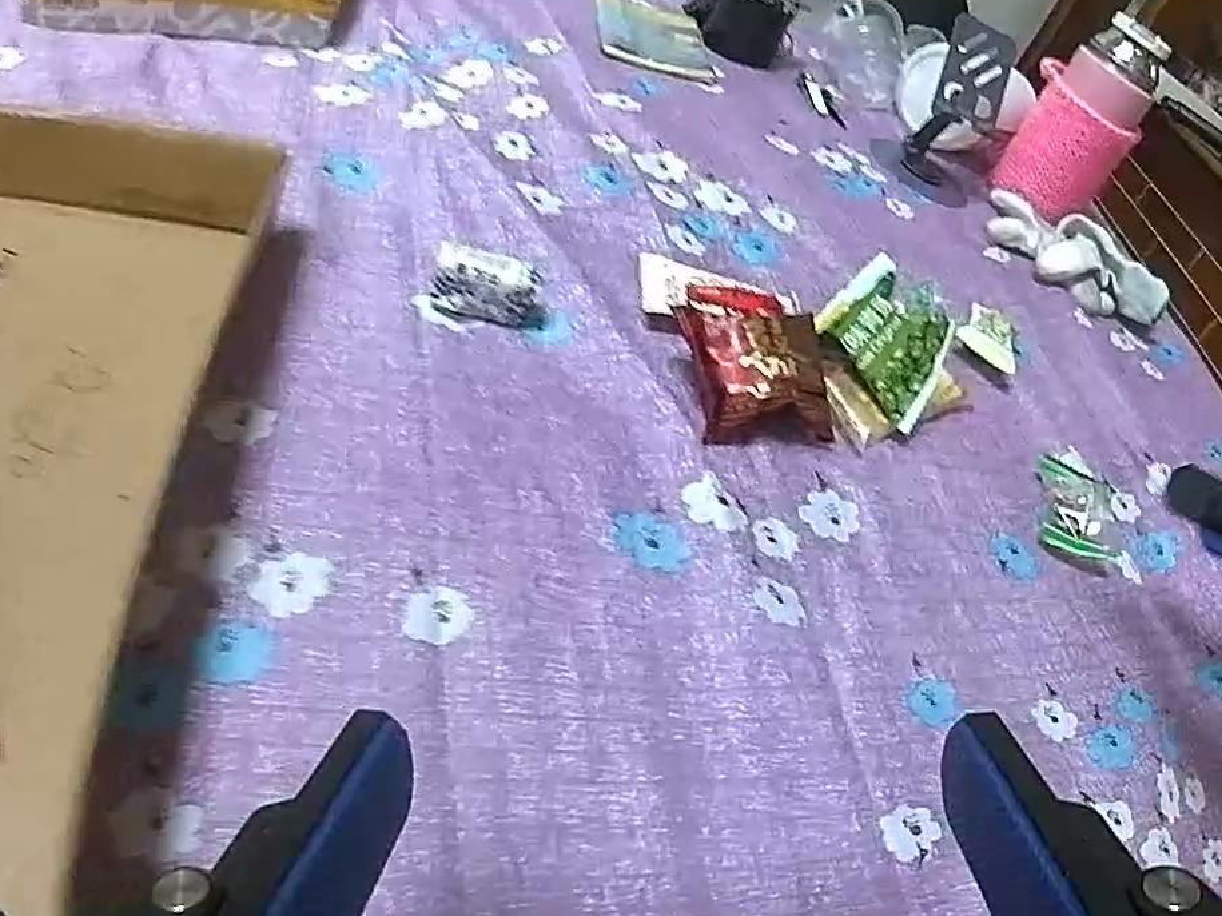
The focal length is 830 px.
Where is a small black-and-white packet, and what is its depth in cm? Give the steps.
Location: (488, 286)
Edges: (429, 279), (542, 295)
Size in the image = √((542 - 429)² + (295 - 279)²) = 114 px
True size ≈ 3.9 cm
Distance from the camera = focal length · true size / size in the image = 830 · 3.9 / 114 = 28.4 cm
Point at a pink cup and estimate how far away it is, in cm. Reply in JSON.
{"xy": [1069, 132], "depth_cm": 49.8}
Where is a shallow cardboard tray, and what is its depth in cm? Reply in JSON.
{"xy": [74, 159], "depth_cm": 21.8}
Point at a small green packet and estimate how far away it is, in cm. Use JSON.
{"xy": [1075, 520], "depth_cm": 34.3}
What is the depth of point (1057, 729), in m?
0.26
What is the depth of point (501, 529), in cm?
22.9
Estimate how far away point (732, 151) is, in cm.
43.3
